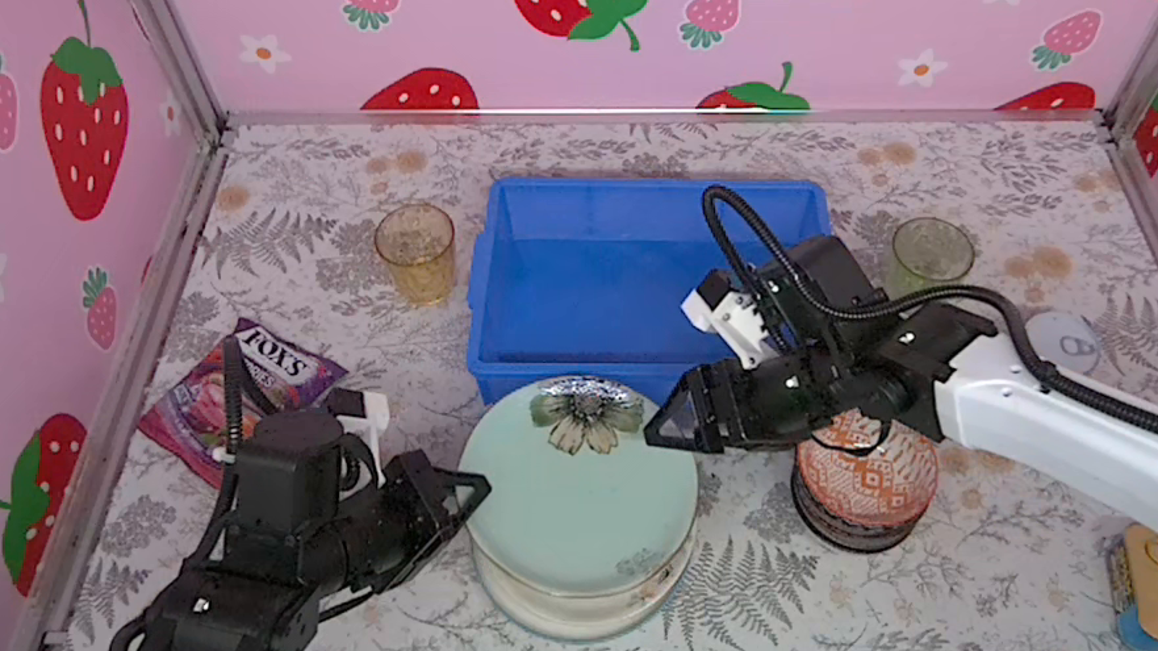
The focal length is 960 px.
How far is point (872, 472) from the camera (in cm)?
85.5
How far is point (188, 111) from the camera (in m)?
1.230
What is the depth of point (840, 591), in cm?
86.7
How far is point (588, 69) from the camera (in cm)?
121.8
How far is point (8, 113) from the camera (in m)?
0.873
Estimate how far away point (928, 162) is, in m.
1.200
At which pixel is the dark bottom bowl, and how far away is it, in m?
(843, 534), 0.815 m
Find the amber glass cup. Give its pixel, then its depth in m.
(418, 258), 0.977 m
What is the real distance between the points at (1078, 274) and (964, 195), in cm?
15.7
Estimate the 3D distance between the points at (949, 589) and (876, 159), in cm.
52.5
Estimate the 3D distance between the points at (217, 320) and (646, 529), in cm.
55.9
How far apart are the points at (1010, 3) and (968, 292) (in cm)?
62.0
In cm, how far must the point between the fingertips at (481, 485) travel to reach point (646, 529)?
13.9
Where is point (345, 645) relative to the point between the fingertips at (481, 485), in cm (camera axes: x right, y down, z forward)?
-12.7, 15.4, 5.1
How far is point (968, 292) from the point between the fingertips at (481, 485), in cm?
41.2
